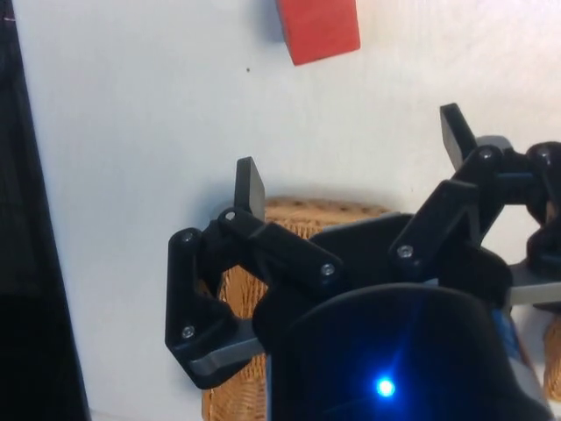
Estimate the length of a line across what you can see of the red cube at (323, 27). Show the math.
Physical size ≈ 4.9 cm
Edge pixels: (284, 33), (357, 22)
Apparent size = √((357 - 284)² + (33 - 22)²) = 74 px
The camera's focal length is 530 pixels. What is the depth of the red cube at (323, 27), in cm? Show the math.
Depth = focal length · physical size / apparent size = 530 · 4.9 / 74 = 35.1 cm
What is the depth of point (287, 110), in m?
0.45
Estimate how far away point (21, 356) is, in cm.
144.9
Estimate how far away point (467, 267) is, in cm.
13.7
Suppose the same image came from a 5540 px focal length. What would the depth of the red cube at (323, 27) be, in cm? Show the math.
Depth = focal length · physical size / apparent size = 5540 · 4.9 / 74 = 366.8 cm
